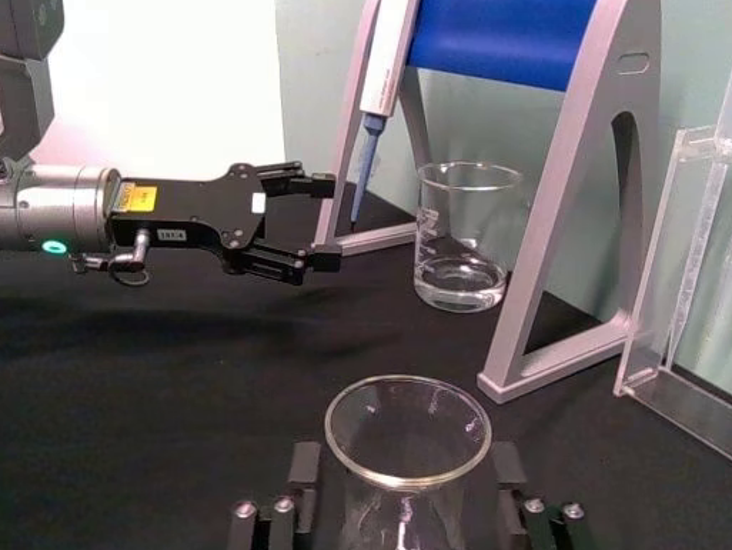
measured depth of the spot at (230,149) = 107 centimeters
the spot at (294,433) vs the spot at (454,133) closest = the spot at (294,433)
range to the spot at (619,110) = 34 centimeters
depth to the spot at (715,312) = 39 centimeters
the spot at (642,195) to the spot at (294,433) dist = 28 centimeters
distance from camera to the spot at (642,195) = 38 centimeters
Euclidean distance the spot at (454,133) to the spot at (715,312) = 33 centimeters
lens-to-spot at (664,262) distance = 36 centimeters
